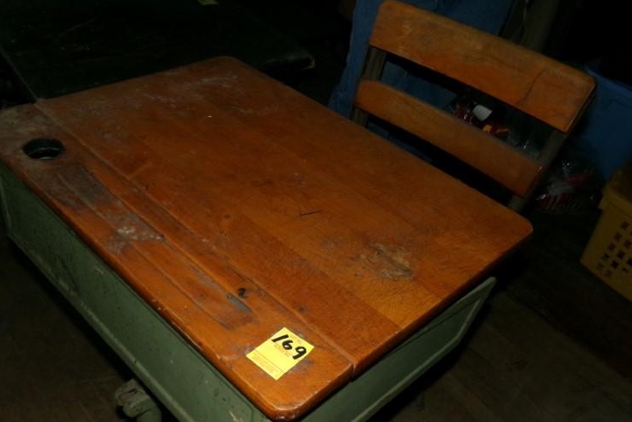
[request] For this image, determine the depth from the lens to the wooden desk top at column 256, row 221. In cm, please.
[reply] 85.5 cm.
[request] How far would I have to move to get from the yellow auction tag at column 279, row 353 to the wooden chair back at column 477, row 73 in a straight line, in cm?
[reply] 60.6 cm.
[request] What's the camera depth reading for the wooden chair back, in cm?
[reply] 107.4 cm.
